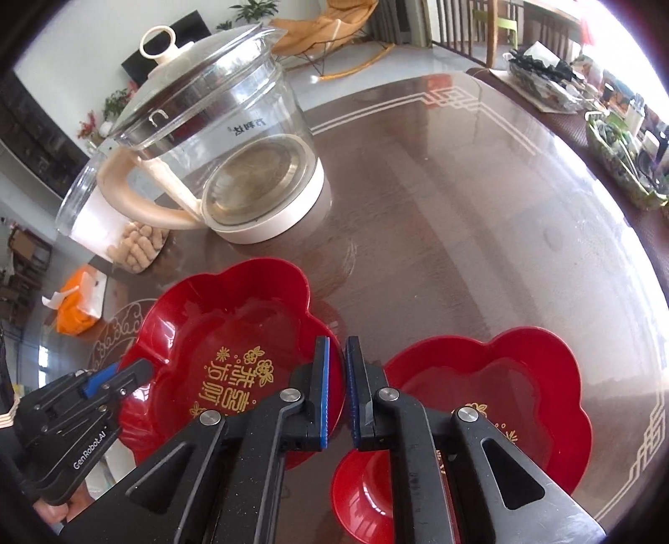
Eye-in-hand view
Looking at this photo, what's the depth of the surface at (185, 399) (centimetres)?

Close to 15.9 centimetres.

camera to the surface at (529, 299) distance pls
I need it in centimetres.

Looks like 17.0 centimetres.

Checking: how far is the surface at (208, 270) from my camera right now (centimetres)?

It's roughly 26.7 centimetres from the lens.

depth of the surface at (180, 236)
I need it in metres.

That's 0.307 metres.

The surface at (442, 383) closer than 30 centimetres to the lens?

yes

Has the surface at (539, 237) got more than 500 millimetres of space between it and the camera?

no

